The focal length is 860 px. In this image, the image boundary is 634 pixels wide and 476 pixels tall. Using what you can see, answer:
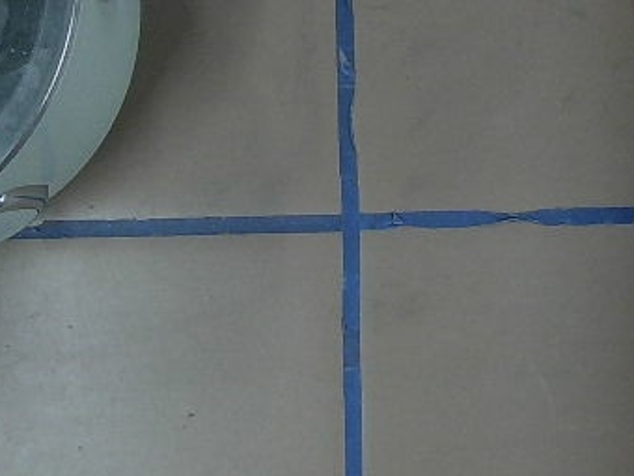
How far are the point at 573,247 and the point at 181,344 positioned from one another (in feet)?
0.75

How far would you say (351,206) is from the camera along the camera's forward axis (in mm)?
487

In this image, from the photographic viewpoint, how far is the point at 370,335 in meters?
0.49

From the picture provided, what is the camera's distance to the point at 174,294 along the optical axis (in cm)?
49.0

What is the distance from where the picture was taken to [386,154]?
484 mm

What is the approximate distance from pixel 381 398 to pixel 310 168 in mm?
138

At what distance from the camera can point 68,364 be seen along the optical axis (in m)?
0.49

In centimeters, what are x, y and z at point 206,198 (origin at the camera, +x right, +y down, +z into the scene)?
(-6.3, -2.2, 48.5)

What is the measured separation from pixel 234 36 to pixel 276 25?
2.5 centimetres

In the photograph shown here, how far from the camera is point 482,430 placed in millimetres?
500

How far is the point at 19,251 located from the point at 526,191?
11.36 inches

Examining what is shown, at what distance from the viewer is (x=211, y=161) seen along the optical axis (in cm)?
48.3

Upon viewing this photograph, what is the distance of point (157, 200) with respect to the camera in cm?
48.5

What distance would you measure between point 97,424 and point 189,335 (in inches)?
2.92

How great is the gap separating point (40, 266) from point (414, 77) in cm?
23.6

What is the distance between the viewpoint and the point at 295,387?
19.54 inches

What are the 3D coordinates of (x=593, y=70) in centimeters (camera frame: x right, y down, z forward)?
(15.5, -9.4, 48.1)

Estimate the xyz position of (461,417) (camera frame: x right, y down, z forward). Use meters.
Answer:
(0.083, 0.103, 0.499)
